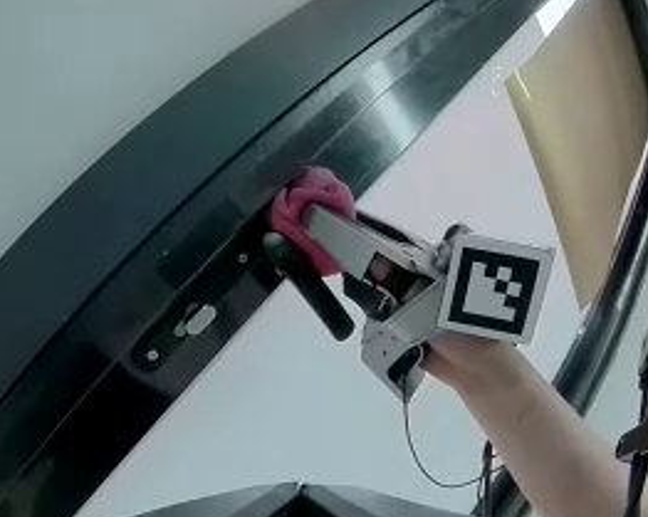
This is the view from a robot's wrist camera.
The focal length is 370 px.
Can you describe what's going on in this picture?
A person's arm reaches in from the lower right, holding a gripper device that has a square black-and-white marker on it. The gripper is pressing a crumpled pinkish-red cloth against a dark door or frame, next to a black lever handle. Pale surfaces fill much of the background, and the view is tilted.

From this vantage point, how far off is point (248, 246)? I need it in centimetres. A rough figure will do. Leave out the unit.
33

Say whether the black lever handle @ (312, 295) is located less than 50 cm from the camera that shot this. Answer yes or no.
Yes

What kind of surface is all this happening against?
It's happening against a dark, slightly shiny door or frame with a pale area beside it.

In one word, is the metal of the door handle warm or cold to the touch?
Unknown

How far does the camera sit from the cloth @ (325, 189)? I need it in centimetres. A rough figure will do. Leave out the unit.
31

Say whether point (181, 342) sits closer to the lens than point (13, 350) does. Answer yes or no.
No

